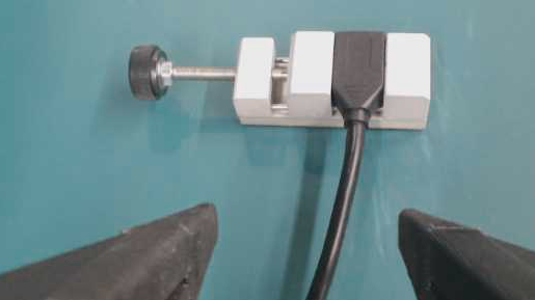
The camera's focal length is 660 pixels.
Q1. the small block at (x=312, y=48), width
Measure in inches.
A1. 0.5 in.

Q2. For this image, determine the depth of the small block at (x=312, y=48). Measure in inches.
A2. 8.6 in.

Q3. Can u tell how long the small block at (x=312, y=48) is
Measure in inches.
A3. 1.1 in.

